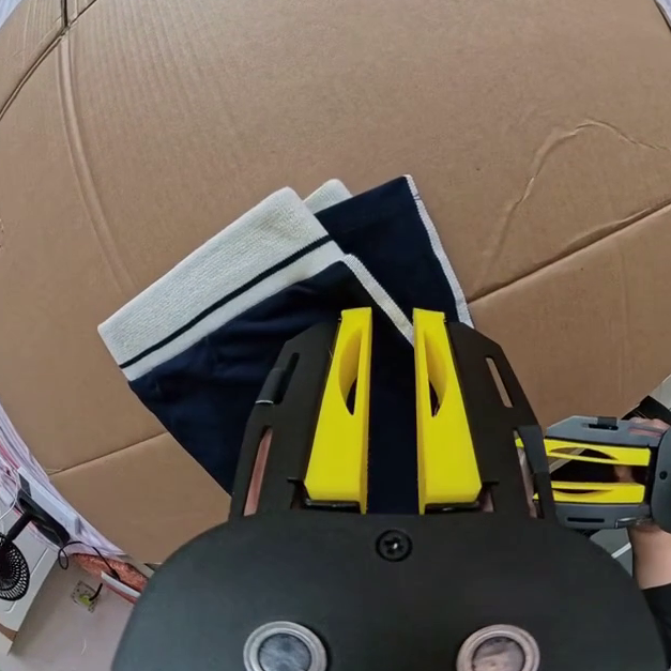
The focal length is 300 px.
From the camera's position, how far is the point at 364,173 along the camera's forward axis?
0.274 meters

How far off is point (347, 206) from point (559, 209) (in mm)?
249

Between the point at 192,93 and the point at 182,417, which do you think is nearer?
the point at 192,93

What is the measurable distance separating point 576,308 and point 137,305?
20.92 inches

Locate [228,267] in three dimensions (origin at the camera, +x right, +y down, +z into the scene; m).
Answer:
(-0.102, -0.063, 0.273)

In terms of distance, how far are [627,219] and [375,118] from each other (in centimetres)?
35.5

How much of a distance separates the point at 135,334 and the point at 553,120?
538 mm

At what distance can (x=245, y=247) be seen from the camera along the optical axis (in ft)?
0.865

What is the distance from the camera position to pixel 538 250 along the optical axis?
0.287m

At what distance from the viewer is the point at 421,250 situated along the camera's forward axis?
0.272 m

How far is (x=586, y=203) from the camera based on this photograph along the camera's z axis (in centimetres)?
25.7

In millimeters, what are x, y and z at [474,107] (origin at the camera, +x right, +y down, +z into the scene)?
(138, -239, 235)

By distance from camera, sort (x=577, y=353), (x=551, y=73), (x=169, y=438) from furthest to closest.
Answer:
(x=169, y=438)
(x=577, y=353)
(x=551, y=73)

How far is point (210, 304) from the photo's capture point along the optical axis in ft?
0.955

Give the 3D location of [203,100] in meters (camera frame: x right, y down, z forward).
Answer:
(-0.155, -0.248, 0.252)

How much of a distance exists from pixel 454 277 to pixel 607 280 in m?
0.239

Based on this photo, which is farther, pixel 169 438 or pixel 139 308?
pixel 169 438

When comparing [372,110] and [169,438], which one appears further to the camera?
[169,438]

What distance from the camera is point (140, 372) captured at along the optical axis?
32.4 centimetres

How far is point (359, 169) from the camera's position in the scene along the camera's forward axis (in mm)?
273

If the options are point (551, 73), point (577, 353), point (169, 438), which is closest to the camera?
point (551, 73)

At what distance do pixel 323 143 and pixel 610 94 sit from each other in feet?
1.253

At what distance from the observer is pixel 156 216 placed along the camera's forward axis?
0.302 meters
